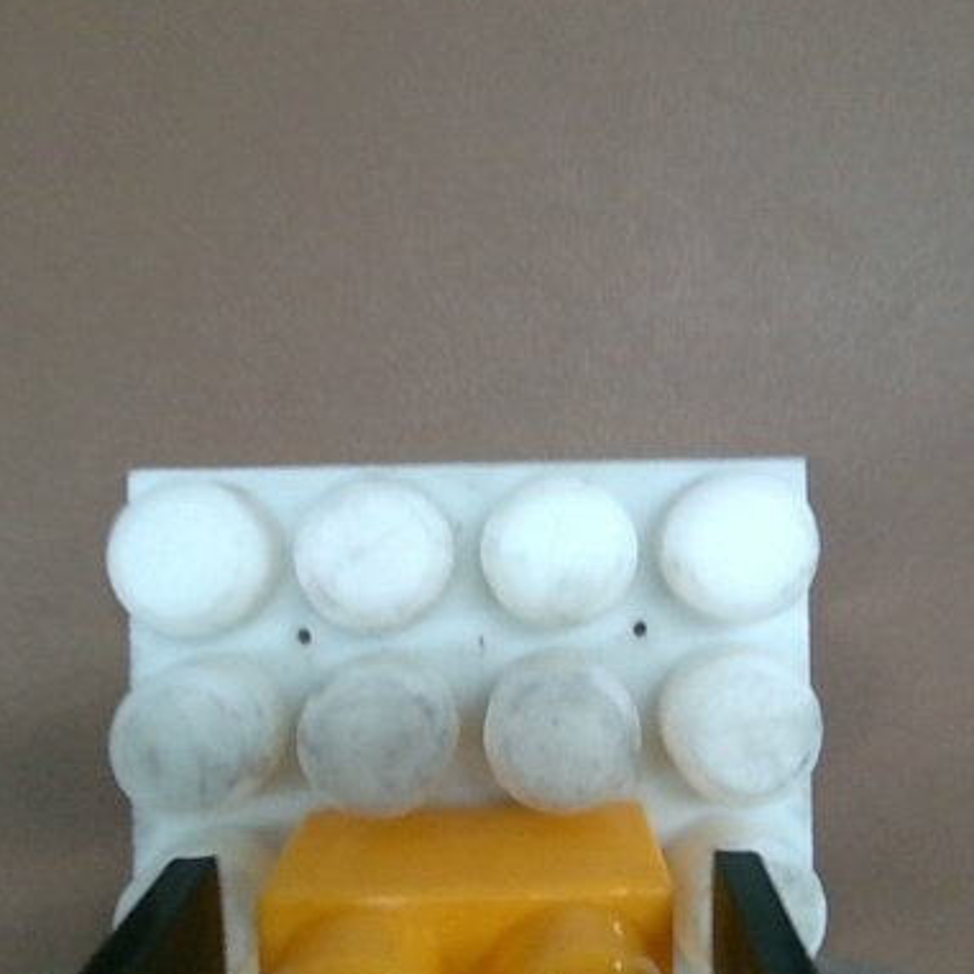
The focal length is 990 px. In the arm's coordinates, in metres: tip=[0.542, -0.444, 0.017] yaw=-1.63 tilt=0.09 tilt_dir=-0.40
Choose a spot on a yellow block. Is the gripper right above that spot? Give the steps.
Yellow block: at (466, 962)
Going straight down, the gripper lands at: (469, 886)
Gap right in the picture ~ 0.000 m
Gap up in the picture ~ -0.003 m
Picture right, in the arm's axes = (cos(yaw), sin(yaw)) = (cos(-1.63), sin(-1.63)) = (-0.059, -0.998)
Picture up, in the arm's axes = (-sin(yaw), cos(yaw)) = (0.998, -0.059)
Move = gap right * picture right + gap up * picture up = 0.000 * (-0.059, -0.998) + (-0.003) * (0.998, -0.059) = (-0.003, 0.000) m
New position = tip + move = (0.542, -0.444) + (-0.003, 0.000) = (0.539, -0.444) m
Length of the move = sqrt((-0.003)**2 + 0.000**2) = 0.003 m
Lined up (within 0.02 m)? 0.003 < 0.02, so yes
